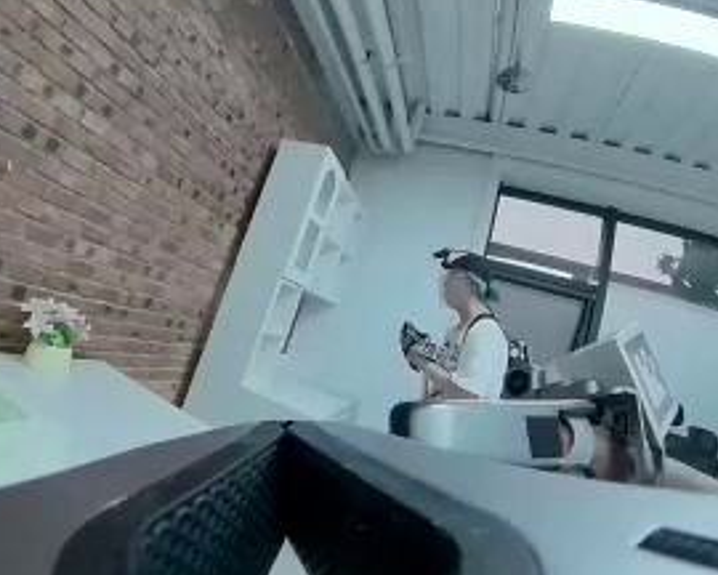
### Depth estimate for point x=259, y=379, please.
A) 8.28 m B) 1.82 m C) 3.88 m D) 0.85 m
B)

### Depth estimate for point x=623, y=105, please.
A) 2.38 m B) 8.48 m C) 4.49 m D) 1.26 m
A)

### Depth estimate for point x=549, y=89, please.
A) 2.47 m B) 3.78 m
A)

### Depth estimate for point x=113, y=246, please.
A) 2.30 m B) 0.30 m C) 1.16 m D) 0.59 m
C)

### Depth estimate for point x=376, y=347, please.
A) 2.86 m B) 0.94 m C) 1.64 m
A)

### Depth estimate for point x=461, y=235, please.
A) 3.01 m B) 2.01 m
A)

